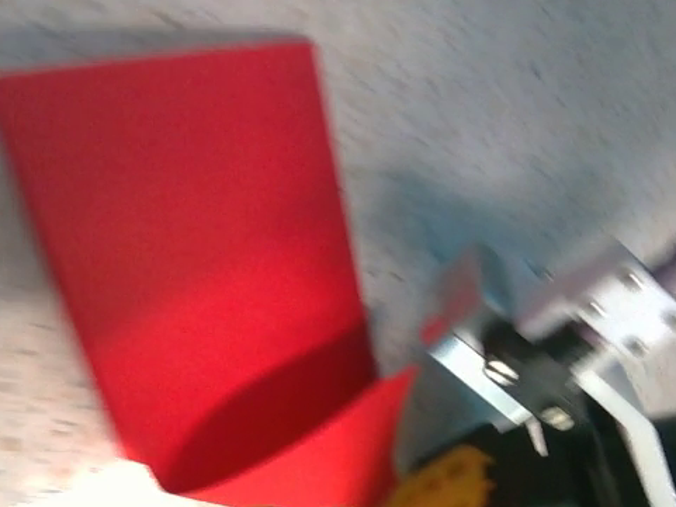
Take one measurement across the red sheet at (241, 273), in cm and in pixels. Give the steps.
Actual size ≈ 9.0 cm
Endpoints: (73, 320), (348, 244)
Size in the image = sqrt((348 - 73)^2 + (320 - 244)^2) = 285 px
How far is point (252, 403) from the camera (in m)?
0.18
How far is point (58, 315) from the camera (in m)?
0.14
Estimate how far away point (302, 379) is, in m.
0.18
